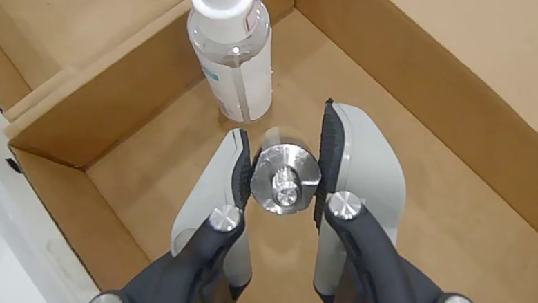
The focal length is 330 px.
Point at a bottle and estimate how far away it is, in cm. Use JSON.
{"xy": [227, 34], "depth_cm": 14.4}
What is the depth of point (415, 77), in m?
0.22
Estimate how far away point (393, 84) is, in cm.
24.3
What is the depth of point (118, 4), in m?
0.27
